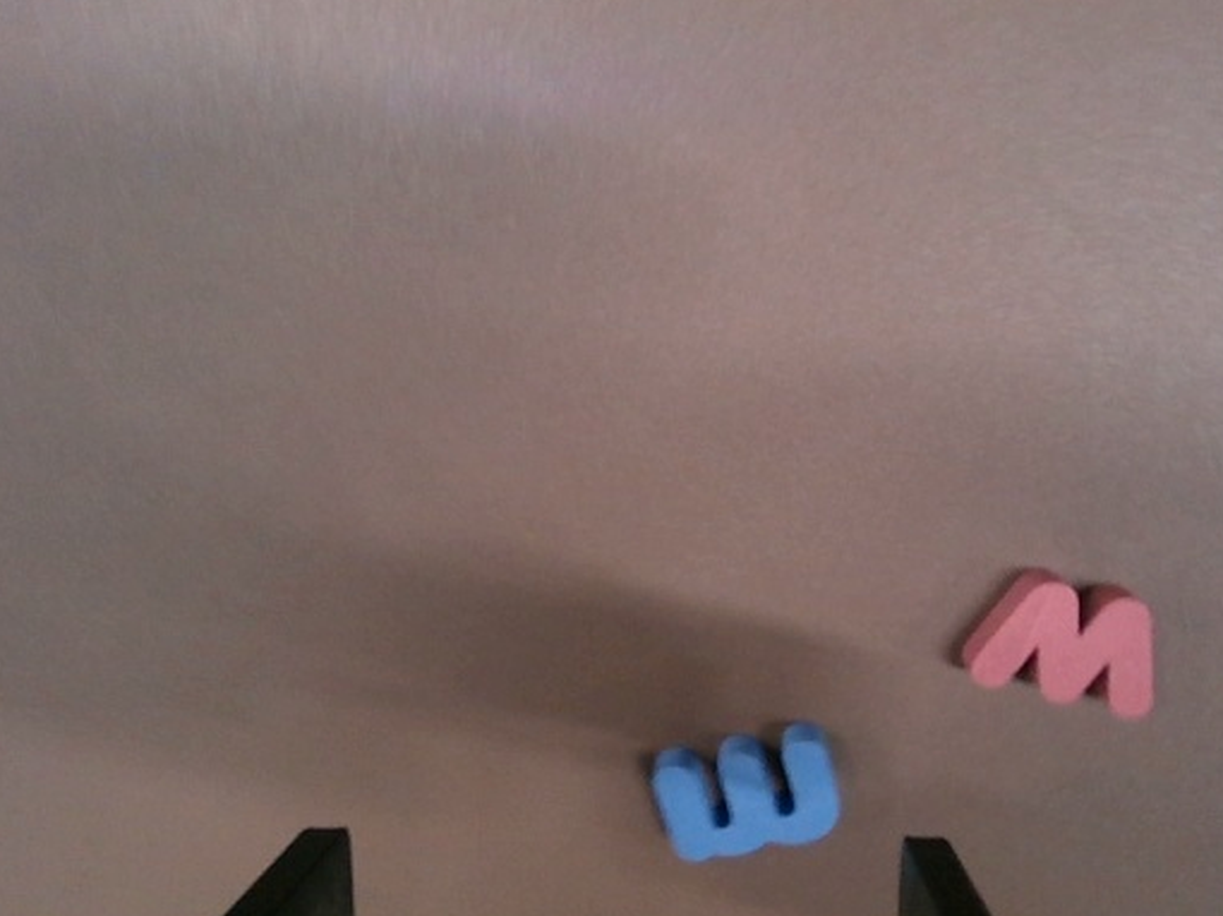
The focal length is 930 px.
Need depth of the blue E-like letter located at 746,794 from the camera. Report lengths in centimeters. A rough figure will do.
It's roughly 19 centimeters from the lens.

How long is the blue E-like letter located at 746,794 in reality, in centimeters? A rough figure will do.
Around 4 centimeters long.

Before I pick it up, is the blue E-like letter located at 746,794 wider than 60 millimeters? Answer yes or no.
No

